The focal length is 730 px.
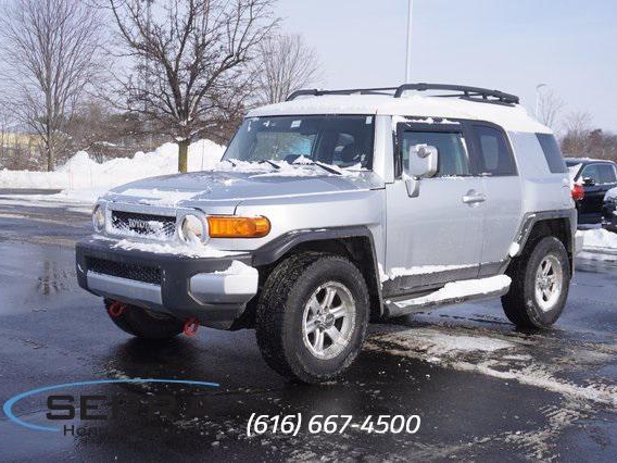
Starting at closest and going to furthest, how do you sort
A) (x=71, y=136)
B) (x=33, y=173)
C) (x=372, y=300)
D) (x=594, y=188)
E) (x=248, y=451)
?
(x=248, y=451), (x=372, y=300), (x=594, y=188), (x=33, y=173), (x=71, y=136)

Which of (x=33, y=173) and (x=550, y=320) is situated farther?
(x=33, y=173)

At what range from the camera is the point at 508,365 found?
18.0 ft

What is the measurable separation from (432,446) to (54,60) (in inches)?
1406

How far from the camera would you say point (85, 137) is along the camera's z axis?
138 ft

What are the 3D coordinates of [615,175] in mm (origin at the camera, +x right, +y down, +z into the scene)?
(7524, -1372, 17833)

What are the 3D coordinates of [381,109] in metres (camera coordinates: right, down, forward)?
(0.57, -0.95, 5.67)

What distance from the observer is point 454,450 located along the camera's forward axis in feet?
12.5

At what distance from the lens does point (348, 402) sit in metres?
4.56

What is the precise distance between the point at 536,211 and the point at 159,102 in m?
19.5

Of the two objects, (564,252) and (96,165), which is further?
(96,165)

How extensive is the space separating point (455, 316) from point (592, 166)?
1183 centimetres

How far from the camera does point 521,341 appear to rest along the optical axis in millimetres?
6322

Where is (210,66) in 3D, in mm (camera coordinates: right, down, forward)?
(-3216, -5386, 23962)

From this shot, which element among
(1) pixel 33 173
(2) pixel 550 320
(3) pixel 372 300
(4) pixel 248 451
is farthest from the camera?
(1) pixel 33 173

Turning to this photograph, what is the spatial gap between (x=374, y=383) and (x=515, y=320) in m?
2.46

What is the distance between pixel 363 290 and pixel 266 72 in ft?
102

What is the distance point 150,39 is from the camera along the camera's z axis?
77.5 feet

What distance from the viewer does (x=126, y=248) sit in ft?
16.0

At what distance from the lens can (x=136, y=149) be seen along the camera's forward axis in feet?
183

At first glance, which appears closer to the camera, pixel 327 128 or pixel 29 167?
pixel 327 128

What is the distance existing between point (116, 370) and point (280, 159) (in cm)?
208

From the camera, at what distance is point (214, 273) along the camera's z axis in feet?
14.8
